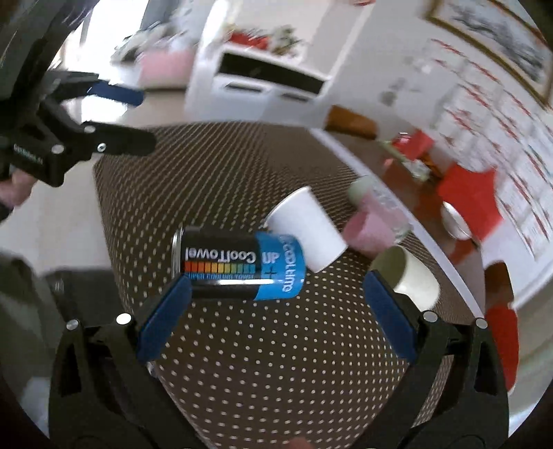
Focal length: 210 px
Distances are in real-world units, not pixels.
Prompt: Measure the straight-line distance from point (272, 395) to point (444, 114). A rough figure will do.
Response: 143 cm

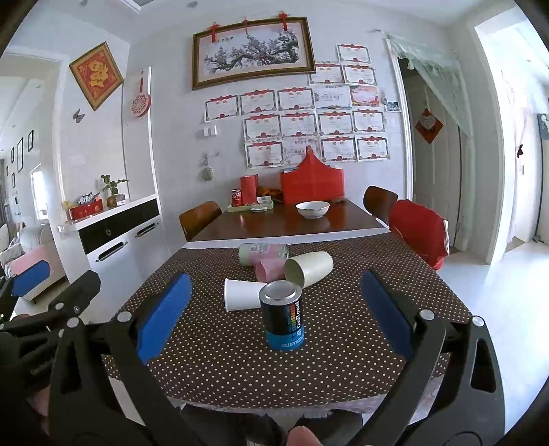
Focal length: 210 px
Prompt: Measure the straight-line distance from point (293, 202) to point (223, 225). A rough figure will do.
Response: 51 cm

